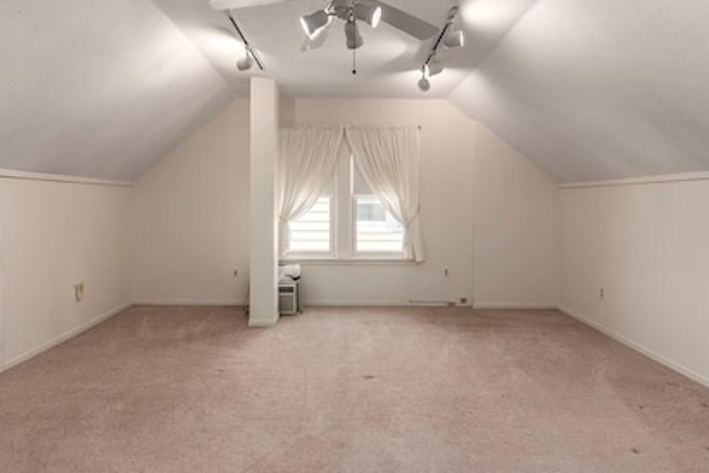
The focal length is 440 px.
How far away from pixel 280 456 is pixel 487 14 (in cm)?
311

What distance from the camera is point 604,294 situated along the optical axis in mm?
4818

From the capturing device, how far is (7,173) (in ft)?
11.6

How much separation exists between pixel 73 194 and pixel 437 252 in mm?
4269

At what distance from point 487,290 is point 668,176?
101 inches

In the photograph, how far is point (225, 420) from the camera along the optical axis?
2819 millimetres

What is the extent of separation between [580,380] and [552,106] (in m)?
2.33

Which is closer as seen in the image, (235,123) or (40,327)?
(40,327)

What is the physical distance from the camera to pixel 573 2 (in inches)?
104

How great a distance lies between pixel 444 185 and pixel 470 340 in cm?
215

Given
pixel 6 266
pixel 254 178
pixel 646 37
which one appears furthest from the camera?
pixel 254 178

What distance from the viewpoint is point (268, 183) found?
4680 mm

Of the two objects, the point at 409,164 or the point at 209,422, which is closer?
the point at 209,422

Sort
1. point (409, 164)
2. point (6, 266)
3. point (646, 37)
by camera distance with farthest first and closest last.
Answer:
point (409, 164) > point (6, 266) > point (646, 37)

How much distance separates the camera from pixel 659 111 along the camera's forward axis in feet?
10.1

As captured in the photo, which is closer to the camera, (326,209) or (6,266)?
(6,266)

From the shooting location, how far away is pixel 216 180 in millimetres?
5728

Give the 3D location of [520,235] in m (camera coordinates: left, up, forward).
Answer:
(-2.13, 0.04, 5.76)

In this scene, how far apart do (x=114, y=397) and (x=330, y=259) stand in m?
3.10

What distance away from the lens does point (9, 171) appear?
355cm

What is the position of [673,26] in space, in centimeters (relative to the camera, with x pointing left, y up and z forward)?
(-171, 114, 234)

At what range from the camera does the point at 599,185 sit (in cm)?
484

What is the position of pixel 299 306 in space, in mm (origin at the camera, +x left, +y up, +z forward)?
(706, -853, 5587)
